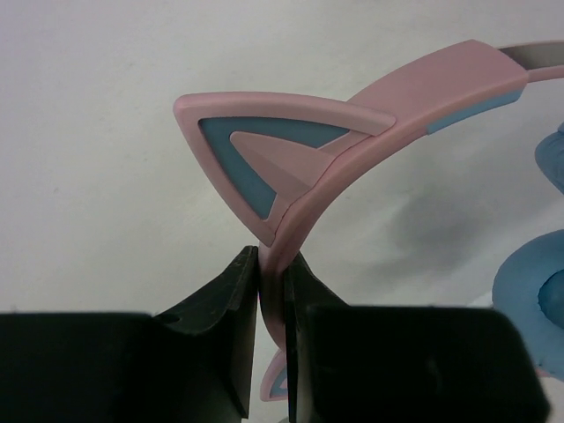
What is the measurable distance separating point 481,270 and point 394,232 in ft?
0.282

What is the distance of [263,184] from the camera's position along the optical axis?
10.5cm

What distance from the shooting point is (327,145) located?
96 millimetres

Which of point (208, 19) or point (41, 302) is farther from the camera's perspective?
point (41, 302)

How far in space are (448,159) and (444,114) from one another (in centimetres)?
23.8

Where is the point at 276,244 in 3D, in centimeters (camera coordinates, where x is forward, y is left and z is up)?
(11.7, 0.3, -1.0)

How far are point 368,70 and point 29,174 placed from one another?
0.348 metres

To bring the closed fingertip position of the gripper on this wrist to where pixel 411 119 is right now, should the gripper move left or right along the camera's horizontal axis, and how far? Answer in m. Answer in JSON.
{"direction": "right", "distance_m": 0.039}

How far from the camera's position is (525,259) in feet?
0.560

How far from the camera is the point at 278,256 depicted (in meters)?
0.121

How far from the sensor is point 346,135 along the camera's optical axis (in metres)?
0.094

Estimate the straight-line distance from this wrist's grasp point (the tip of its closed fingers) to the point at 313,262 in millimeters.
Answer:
180

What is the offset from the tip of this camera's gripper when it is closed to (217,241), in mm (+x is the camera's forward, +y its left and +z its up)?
(184, 59, -8)

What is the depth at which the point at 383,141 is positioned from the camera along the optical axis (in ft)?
0.303

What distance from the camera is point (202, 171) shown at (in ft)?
1.076

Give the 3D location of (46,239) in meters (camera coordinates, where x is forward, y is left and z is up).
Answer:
(0.353, 0.247, -0.024)

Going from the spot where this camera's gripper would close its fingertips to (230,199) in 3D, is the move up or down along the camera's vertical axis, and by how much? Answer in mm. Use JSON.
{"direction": "up", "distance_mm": 21}

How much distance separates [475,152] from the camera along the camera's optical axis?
0.299 meters

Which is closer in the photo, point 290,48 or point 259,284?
point 259,284

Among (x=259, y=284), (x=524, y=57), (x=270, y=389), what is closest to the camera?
(x=524, y=57)

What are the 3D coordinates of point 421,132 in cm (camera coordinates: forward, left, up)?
(9.2, -3.7, 2.3)

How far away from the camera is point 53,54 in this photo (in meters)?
0.331

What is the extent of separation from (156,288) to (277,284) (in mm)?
257

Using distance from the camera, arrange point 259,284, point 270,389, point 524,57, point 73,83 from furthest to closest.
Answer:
point 73,83 → point 270,389 → point 259,284 → point 524,57

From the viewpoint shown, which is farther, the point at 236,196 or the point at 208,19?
the point at 208,19

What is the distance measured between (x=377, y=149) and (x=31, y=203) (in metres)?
0.384

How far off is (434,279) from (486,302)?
0.169 feet
